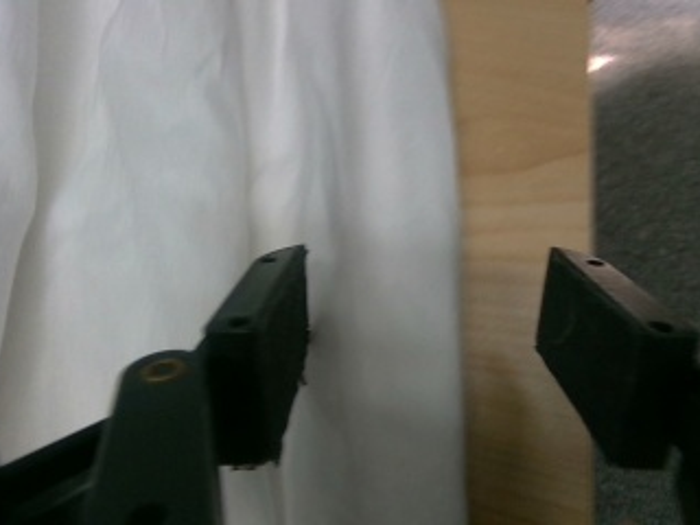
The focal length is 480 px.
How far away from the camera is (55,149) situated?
0.508ft

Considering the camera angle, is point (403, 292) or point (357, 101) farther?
point (357, 101)

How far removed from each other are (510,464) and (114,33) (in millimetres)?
191

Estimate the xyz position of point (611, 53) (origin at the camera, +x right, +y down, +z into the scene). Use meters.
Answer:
(0.604, -0.483, 1.057)

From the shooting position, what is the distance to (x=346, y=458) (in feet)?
0.36

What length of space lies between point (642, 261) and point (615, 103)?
38.5cm

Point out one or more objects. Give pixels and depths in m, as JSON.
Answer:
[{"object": "cloth", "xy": [136, 165], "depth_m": 0.150}]

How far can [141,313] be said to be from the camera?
129 millimetres

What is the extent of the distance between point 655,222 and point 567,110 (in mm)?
837

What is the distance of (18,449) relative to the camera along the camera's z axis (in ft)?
0.32

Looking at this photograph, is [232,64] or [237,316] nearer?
[237,316]

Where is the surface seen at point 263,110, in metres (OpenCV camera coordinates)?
(-0.028, -0.050, 0.159)

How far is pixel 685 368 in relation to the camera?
6.6 cm

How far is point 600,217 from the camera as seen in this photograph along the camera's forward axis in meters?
0.85

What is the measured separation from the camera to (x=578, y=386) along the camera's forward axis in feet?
0.27

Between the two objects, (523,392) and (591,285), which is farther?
(523,392)

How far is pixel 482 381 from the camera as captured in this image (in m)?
0.12

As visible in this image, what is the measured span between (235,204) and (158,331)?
4.6 centimetres
